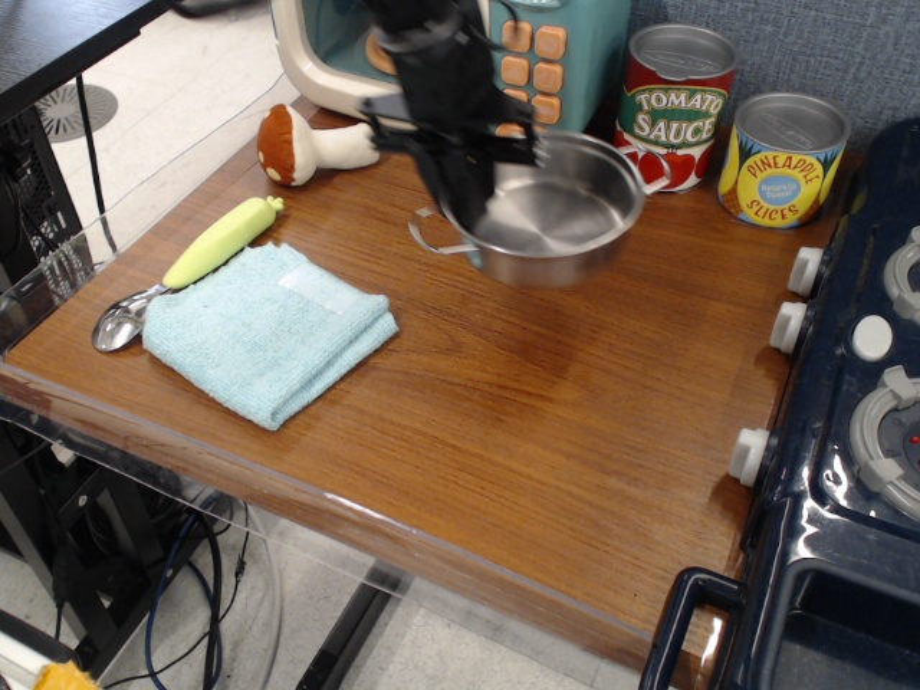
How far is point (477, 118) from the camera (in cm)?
42.0
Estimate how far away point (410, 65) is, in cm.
41.0
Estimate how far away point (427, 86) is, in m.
0.415
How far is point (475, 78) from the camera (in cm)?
43.0
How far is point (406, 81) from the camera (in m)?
0.419
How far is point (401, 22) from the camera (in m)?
0.392
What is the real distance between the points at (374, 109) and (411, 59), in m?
0.051
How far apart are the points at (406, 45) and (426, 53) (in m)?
0.012
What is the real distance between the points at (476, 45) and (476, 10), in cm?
1.6
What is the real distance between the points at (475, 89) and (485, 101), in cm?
0.9
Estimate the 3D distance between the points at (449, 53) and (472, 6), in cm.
2.9
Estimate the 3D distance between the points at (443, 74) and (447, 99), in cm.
1.3
